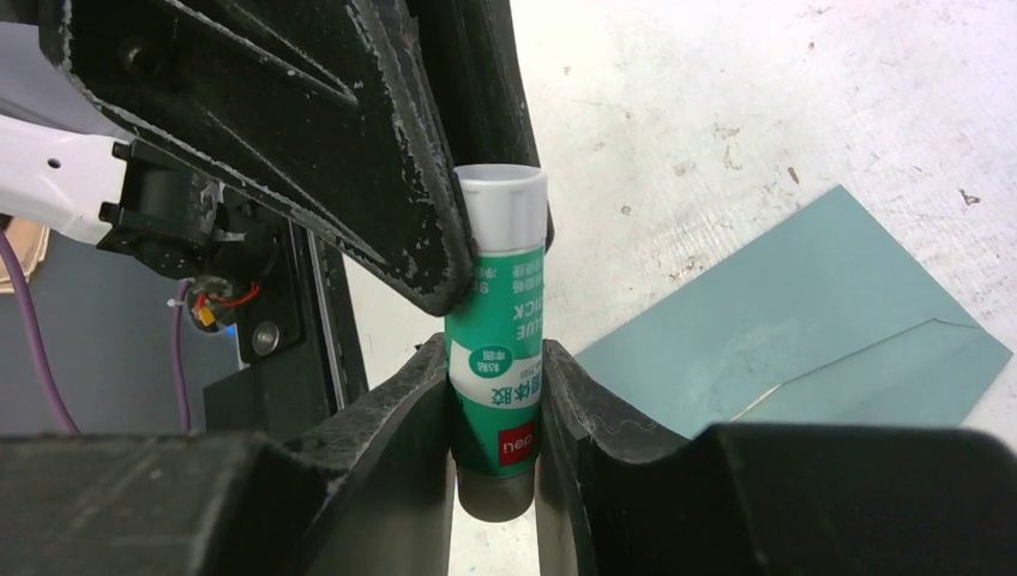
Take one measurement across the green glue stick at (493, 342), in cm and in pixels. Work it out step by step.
True size ≈ 1.9 cm
Endpoints: (447, 341), (541, 344)
Size in pixels = √((541 − 447)² + (344 − 341)²) = 94 px
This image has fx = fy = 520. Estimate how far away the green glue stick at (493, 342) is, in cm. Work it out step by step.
Distance from the camera = focal length × true size / size in pixels = 520 × 1.9 / 94 = 10.5 cm
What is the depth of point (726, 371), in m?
0.322
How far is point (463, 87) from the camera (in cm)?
10.2
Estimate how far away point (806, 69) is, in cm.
35.3
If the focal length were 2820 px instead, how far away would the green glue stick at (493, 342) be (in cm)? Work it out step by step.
Distance from the camera = focal length × true size / size in pixels = 2820 × 1.9 / 94 = 57.0 cm
